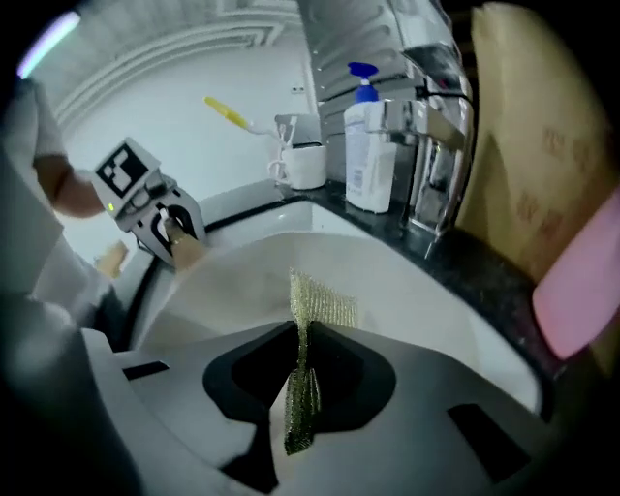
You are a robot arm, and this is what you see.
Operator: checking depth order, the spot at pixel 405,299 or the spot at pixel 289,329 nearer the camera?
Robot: the spot at pixel 289,329
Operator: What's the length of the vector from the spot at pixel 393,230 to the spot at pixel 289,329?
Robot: 16.0 cm
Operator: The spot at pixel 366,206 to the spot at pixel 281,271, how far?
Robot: 15.6 cm
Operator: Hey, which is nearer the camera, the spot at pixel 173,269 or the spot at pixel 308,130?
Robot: the spot at pixel 173,269
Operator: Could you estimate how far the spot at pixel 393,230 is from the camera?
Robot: 16.6 cm
